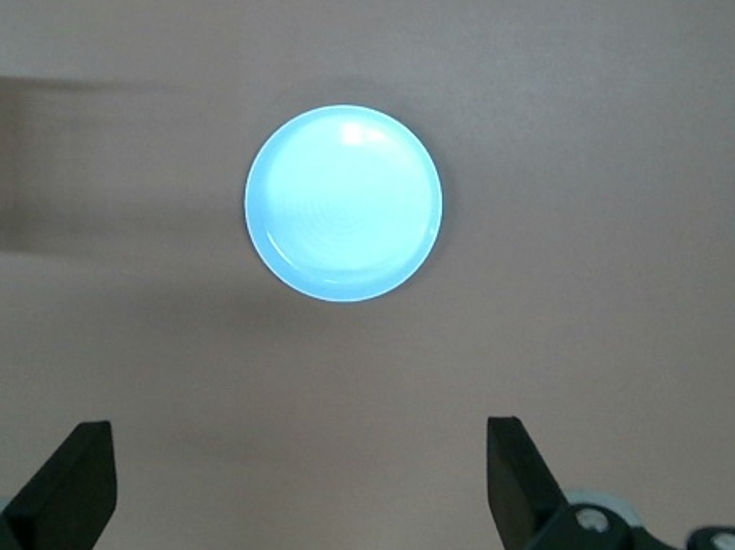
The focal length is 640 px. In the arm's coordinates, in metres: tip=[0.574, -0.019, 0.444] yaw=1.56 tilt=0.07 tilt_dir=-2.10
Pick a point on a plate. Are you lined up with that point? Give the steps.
Plate: pixel (342, 203)
Where the gripper would land: (356, 225)
Gap right in the image: about -0.013 m
Gap up in the image: about 0.021 m
Image right, in the arm's axes = (cos(yaw), sin(yaw)) = (cos(1.56), sin(1.56)) = (0.011, 1.000)
Image up, in the arm's axes = (-sin(yaw), cos(yaw)) = (-1.000, 0.011)
Move = gap right * image right + gap up * image up = -0.013 * (0.011, 1.000) + 0.021 * (-1.000, 0.011) = (-0.021, -0.013) m
New position = tip + move = (0.574, -0.019) + (-0.021, -0.013) = (0.553, -0.032) m
Distance to move = sqrt((-0.021)^2 + (-0.013)^2) = 0.025 m
Lined up (within 0.02 m)? 0.025 >= 0.02, so no
